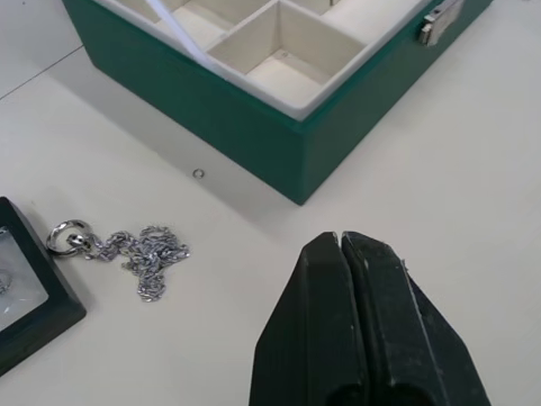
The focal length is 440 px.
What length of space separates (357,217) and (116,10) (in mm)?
150

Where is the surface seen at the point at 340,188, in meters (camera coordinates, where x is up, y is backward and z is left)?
(0.007, -0.222, -0.035)

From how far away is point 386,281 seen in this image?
2.87 inches

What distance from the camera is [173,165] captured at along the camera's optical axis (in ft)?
0.76

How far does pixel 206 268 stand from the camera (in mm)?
205

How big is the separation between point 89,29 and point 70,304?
14.3cm

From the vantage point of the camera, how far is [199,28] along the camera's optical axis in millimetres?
285

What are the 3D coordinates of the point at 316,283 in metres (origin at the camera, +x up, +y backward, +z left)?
(-0.014, -0.073, -0.008)

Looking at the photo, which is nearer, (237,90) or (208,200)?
(237,90)

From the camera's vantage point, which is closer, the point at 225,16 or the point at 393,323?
the point at 393,323

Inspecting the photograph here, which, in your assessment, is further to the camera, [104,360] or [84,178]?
[84,178]

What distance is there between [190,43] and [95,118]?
0.293ft

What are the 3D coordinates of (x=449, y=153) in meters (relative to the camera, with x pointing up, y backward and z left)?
(0.027, -0.236, -0.098)

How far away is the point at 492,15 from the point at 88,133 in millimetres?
273

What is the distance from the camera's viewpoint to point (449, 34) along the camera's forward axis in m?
0.26

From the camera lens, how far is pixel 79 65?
0.885 feet

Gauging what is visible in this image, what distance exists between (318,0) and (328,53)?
0.175 ft

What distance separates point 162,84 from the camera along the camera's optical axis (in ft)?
0.73

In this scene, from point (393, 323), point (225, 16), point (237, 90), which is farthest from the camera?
point (225, 16)

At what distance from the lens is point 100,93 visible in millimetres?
258

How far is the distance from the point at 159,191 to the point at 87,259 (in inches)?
1.80

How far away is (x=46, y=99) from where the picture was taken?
0.845 feet

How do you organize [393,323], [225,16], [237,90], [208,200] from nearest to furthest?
[393,323] < [237,90] < [208,200] < [225,16]
